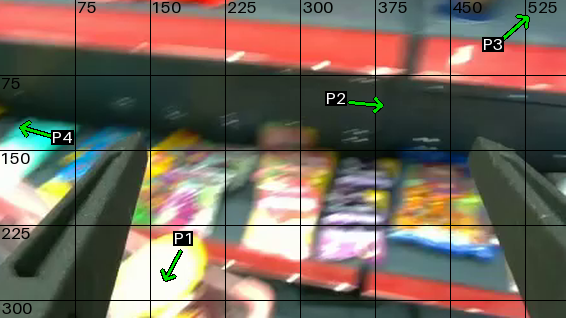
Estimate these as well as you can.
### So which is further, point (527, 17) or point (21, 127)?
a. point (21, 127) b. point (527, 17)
a.

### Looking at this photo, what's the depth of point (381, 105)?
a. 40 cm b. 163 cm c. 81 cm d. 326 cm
c.

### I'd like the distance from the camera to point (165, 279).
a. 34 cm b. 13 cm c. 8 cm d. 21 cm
a.

